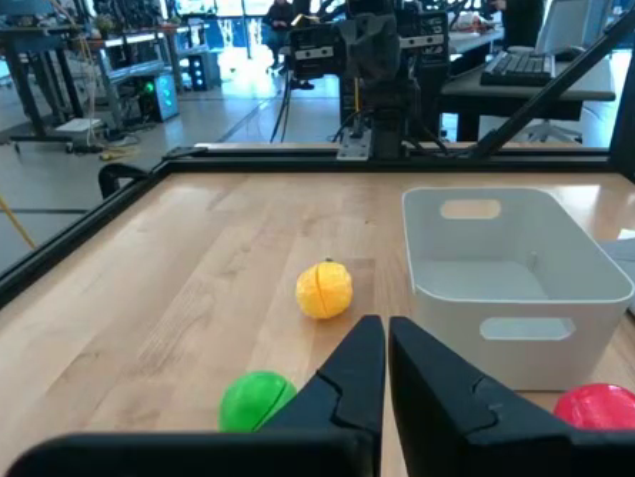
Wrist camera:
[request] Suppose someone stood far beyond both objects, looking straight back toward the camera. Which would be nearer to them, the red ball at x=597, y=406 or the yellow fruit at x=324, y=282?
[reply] the yellow fruit
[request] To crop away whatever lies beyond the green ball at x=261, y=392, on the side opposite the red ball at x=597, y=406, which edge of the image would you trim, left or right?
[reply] left
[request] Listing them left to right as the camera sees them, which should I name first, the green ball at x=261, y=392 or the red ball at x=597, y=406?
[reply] the green ball
